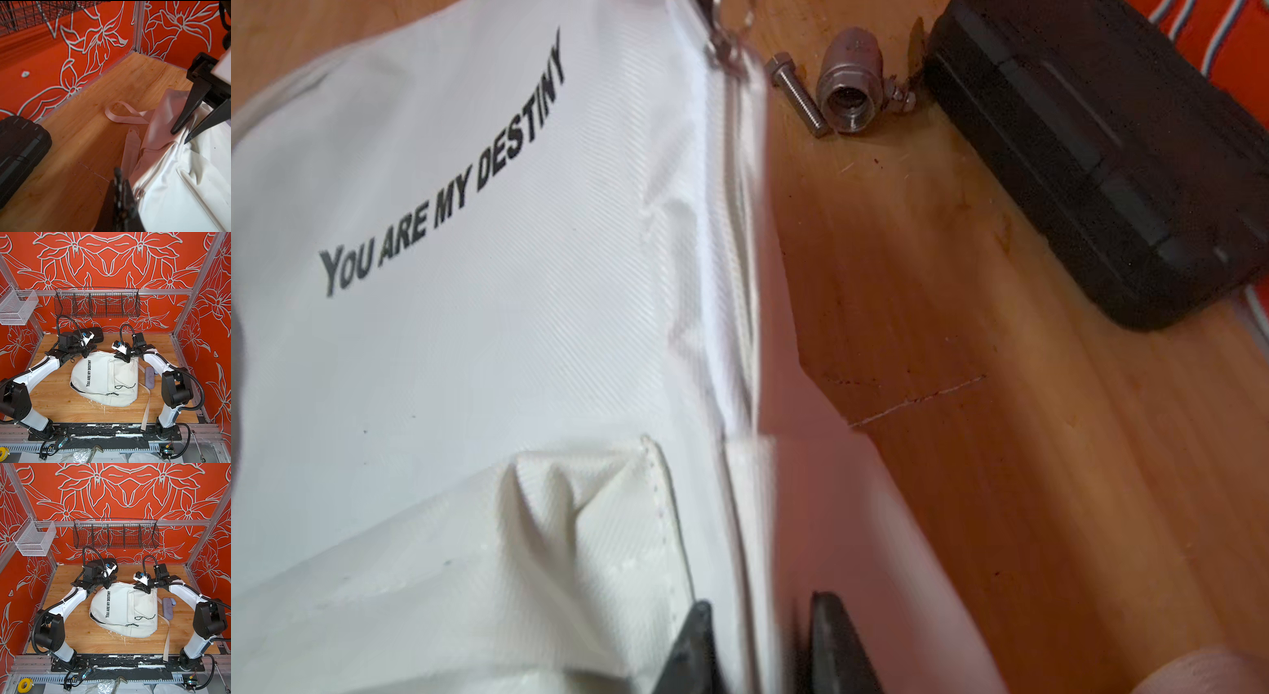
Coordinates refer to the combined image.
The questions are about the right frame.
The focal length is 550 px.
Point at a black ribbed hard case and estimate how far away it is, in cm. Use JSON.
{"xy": [1117, 153], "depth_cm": 31.6}
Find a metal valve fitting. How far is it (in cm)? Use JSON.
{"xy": [850, 84], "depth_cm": 36.0}
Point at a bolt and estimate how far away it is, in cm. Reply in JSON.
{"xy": [796, 92], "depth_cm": 39.1}
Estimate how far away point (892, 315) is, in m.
0.329
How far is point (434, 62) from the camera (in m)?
0.217
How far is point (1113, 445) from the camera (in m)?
0.305
